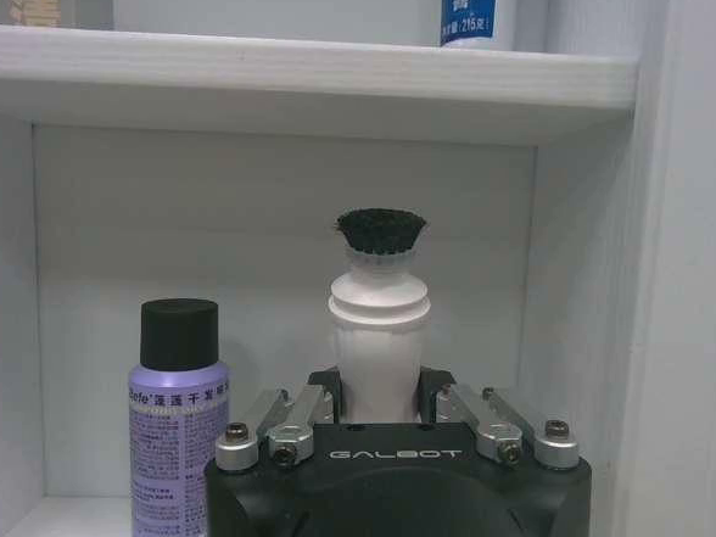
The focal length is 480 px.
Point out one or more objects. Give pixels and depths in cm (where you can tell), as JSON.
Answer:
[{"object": "blue tube", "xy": [474, 9], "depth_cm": 21.4}, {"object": "facial cleanser", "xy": [380, 339]}, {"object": "purple shampoo bottle", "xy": [177, 425], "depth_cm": 20.3}]

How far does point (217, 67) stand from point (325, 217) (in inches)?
4.27

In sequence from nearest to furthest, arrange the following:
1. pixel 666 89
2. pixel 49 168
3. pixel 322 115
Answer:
pixel 666 89
pixel 322 115
pixel 49 168

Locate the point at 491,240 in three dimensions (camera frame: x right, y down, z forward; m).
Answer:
(0.072, -0.015, 0.258)

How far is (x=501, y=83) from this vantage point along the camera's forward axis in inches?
6.26

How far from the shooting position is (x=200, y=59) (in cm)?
15.7

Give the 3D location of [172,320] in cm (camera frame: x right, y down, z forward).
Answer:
(-8.0, 2.3, 20.4)

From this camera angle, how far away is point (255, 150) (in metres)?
0.248

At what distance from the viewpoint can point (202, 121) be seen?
0.707 ft

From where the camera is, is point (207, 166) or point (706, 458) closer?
point (706, 458)

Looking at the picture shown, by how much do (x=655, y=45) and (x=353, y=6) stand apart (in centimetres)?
14.5

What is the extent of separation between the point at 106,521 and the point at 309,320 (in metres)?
0.148

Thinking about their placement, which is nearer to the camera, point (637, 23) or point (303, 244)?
point (637, 23)

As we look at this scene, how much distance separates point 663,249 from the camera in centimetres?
15.0

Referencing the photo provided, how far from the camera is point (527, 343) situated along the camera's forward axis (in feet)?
0.838

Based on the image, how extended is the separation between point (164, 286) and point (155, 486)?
10.1 cm

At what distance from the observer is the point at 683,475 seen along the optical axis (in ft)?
0.511

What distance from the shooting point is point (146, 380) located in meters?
0.203
